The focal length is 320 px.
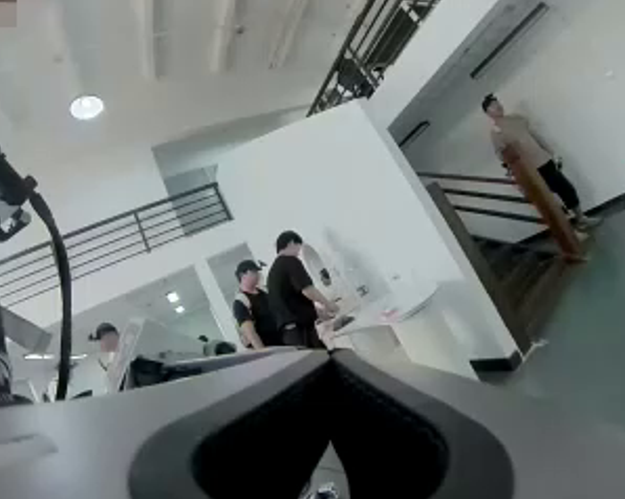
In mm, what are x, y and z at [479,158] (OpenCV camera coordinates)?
(2247, -1190, 3823)

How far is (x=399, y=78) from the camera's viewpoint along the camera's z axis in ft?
10.578

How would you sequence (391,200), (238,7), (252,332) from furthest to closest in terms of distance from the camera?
1. (238,7)
2. (252,332)
3. (391,200)

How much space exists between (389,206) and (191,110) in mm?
5156

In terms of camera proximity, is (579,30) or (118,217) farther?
(118,217)

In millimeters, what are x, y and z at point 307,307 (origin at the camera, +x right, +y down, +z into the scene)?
(-43, 451, 2493)

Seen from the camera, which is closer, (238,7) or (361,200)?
(361,200)

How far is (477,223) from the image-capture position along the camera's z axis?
3.946 metres

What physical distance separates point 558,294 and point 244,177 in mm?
3929

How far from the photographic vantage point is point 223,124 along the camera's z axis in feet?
19.244

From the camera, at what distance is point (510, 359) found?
1806 mm

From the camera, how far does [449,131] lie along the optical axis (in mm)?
3978

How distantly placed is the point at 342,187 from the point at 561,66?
284.3 cm

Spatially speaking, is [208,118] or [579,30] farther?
[208,118]

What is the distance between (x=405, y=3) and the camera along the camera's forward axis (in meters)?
2.918

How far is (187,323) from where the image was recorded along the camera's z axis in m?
5.640

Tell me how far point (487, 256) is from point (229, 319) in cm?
400.2

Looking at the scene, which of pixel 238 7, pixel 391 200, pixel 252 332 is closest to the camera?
pixel 391 200

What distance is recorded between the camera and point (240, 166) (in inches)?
170.36

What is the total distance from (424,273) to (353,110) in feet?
4.097

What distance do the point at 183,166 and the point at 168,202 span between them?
2.731ft

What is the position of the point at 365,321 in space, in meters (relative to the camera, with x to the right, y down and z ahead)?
(0.345, 0.479, 2.071)

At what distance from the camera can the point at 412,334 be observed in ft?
5.774
